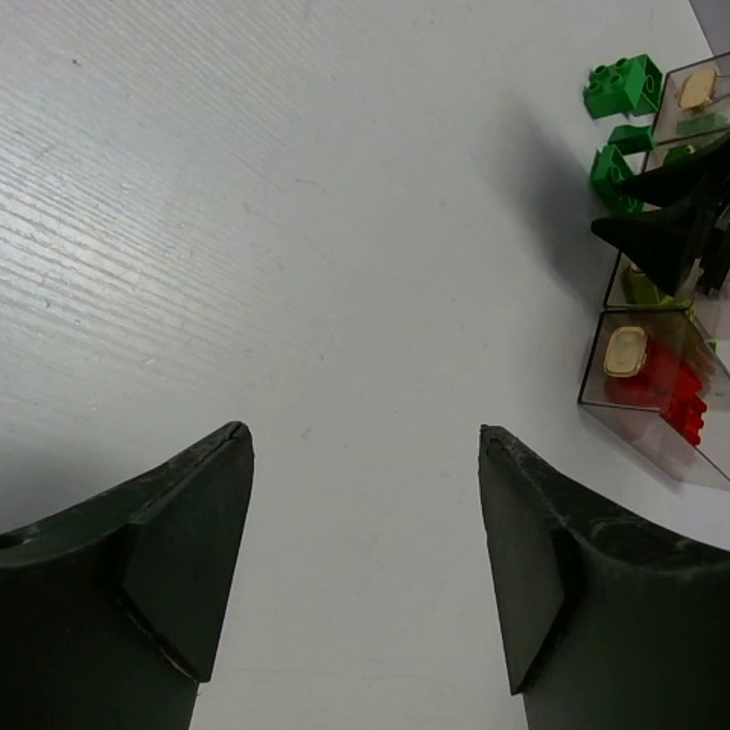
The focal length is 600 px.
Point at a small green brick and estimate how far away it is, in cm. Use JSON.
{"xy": [631, 140], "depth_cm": 44.7}
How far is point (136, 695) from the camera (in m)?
0.082
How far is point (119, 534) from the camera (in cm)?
8.0
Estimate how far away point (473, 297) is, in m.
0.359
